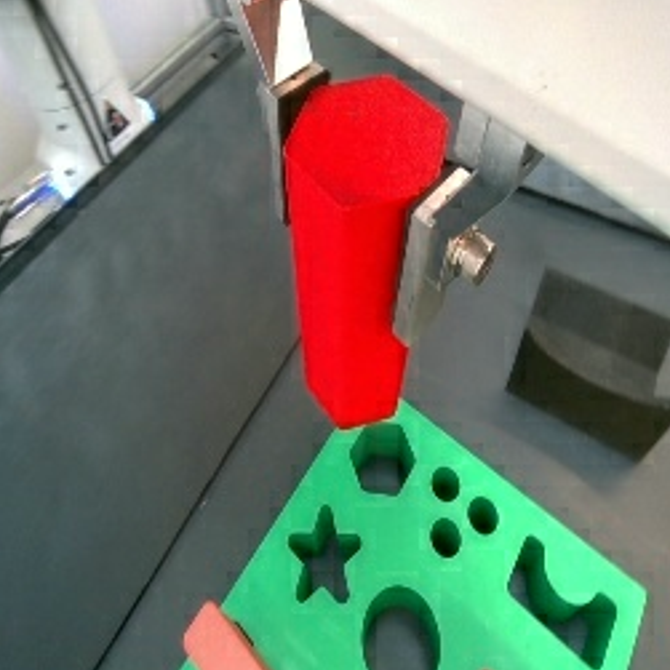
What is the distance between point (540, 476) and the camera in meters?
0.375

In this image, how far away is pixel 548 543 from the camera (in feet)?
0.990

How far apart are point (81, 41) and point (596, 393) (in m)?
0.571

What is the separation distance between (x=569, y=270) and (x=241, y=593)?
0.429 m

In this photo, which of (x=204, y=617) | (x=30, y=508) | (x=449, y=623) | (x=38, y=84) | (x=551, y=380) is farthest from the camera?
(x=38, y=84)

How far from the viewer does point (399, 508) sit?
0.323 meters

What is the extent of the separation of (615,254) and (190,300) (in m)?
0.471

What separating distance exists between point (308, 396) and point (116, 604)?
0.717 feet

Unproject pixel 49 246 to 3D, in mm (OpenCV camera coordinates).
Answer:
(-234, -54, 335)

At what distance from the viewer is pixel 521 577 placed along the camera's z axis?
332 millimetres

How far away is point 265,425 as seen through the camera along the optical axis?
16.71 inches

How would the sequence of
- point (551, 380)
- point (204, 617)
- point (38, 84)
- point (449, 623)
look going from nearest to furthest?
point (204, 617)
point (449, 623)
point (551, 380)
point (38, 84)

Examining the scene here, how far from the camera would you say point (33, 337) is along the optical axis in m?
0.320

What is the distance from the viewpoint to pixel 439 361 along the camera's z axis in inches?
17.34

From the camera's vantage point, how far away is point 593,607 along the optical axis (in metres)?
0.300

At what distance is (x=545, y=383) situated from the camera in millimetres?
382

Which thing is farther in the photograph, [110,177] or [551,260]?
[551,260]

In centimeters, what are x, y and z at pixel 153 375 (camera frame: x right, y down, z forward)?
(-16.3, 2.7, 37.1)

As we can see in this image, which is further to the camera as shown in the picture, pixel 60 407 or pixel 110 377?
pixel 110 377

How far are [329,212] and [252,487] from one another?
317mm

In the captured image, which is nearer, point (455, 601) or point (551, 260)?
point (455, 601)

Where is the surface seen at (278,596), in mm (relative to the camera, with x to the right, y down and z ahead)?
(-41, 143, 301)

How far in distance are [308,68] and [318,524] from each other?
266 millimetres
